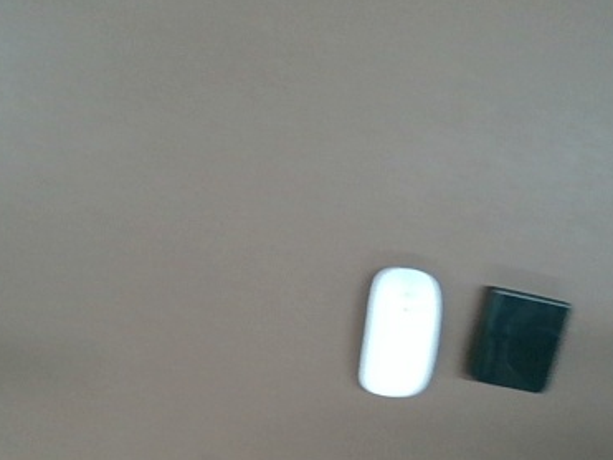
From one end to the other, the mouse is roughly 11.4 cm.
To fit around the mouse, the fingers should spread 6.5 cm.
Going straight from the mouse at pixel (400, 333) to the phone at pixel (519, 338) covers 11.1 cm.
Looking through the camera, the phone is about 56.2 cm away.
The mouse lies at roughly 54.3 cm from the camera.
